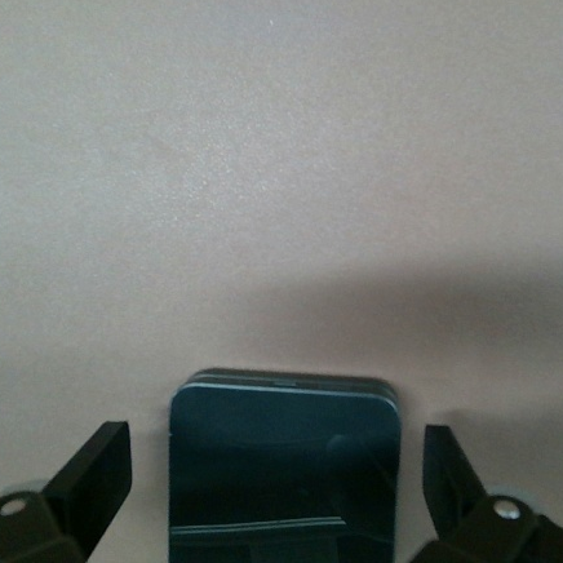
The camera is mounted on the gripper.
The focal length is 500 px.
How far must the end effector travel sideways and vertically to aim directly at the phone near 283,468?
It needs 0.1 centimetres right and 0.5 centimetres down.
